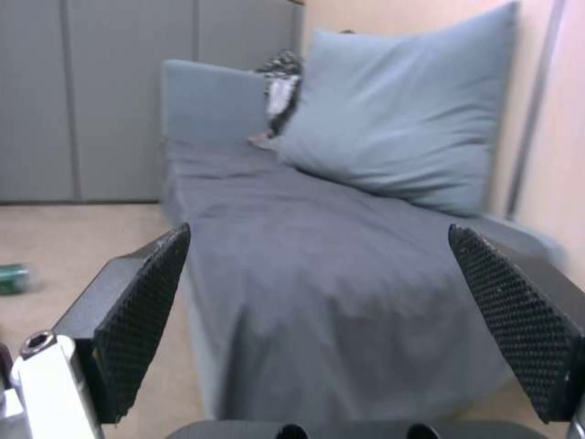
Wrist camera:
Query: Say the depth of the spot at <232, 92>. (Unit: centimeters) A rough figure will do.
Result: Approx. 144 cm.
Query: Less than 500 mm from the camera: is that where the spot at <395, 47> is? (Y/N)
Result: N.
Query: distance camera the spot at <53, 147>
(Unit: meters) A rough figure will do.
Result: Approx. 1.37 m.
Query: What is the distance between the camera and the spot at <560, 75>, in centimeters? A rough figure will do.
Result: Approx. 73 cm.
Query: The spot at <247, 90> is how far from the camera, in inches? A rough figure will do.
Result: Approx. 57 in.
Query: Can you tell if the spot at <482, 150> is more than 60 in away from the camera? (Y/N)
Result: N.
